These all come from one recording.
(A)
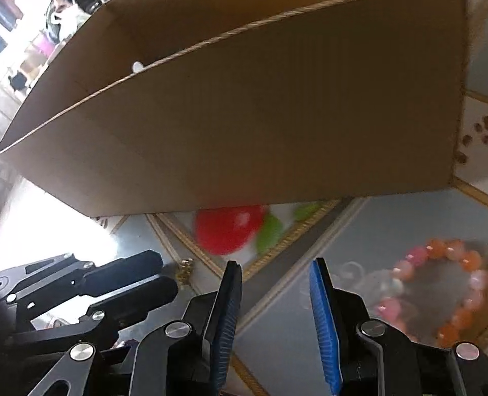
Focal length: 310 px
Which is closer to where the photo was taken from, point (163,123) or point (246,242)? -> point (163,123)
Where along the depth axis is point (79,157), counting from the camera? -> 15.9 cm
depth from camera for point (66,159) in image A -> 16.4 cm
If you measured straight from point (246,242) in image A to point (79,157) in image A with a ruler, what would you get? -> 10.8 cm
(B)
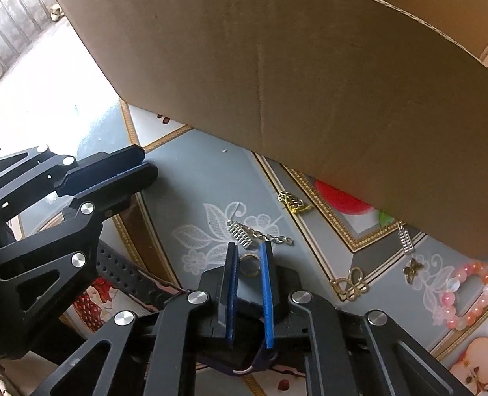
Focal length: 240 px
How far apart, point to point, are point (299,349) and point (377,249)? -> 8.6 cm
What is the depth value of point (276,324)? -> 7.1 cm
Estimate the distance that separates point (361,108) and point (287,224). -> 7.8 cm
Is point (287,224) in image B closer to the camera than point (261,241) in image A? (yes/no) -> yes
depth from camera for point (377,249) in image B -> 12.4 cm
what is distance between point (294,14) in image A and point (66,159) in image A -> 15.4 cm
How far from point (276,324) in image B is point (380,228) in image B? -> 9.4 cm
